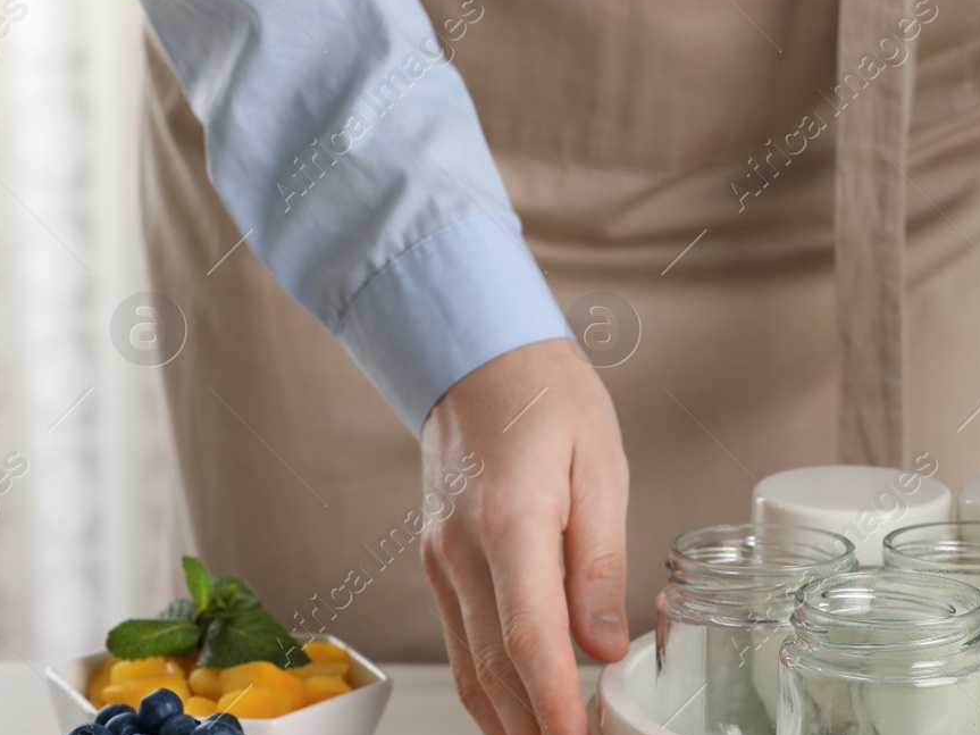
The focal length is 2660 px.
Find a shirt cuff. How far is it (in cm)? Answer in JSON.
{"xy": [447, 314], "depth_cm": 90.1}
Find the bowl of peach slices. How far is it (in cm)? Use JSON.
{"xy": [233, 673], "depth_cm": 95.2}
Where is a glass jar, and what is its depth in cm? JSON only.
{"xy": [733, 627], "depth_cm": 86.5}
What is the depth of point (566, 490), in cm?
86.9
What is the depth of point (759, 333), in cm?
119.7
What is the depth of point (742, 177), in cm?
116.3
